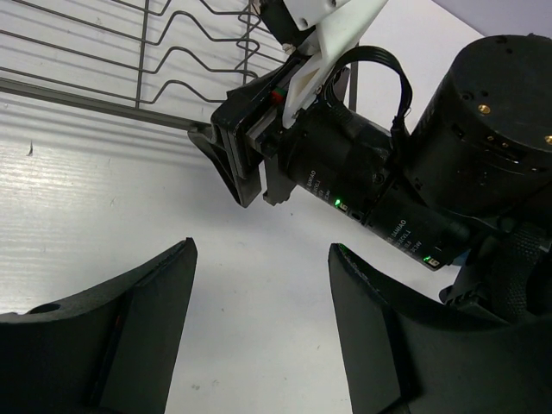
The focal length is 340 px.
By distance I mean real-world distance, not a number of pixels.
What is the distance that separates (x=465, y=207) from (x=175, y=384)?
0.329 metres

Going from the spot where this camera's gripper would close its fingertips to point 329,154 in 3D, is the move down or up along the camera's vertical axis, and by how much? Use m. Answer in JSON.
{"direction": "up", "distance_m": 0.048}

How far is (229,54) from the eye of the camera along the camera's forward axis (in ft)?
1.288

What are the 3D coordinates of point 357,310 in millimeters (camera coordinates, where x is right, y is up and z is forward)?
(25, -30, 101)

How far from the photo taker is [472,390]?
0.048m

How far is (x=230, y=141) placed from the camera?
0.180m

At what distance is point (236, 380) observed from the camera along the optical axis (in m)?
0.383

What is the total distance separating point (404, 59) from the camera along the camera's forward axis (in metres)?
0.555

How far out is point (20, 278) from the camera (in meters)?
0.286

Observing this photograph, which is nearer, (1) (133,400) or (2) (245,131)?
(1) (133,400)

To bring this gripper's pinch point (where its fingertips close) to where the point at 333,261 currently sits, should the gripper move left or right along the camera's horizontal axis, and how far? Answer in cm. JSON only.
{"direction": "right", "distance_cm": 3.1}

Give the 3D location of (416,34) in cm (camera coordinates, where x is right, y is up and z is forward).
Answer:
(24.2, 29.8, 57.2)

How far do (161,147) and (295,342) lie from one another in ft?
0.929

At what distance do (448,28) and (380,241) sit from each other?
1.419 feet

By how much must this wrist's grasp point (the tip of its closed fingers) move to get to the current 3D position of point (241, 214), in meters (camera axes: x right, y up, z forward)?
(-0.032, 0.012, 0.245)

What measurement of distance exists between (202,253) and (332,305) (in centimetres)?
19.9

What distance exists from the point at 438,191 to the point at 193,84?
0.299 m

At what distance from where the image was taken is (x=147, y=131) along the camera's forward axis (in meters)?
0.343

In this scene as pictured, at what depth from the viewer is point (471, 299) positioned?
0.554 ft

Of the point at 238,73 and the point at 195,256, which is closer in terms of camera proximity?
the point at 195,256

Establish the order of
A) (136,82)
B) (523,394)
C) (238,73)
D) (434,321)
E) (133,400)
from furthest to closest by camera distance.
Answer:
1. (238,73)
2. (136,82)
3. (133,400)
4. (434,321)
5. (523,394)

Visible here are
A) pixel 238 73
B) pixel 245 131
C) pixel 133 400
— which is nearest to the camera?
pixel 133 400

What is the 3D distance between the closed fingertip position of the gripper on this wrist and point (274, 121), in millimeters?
72

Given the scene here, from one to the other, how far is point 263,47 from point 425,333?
42.4 cm

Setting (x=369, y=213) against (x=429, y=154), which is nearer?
(x=429, y=154)

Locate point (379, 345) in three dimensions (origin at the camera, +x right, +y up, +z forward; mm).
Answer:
(25, -33, 80)

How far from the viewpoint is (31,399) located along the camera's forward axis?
5.6 cm
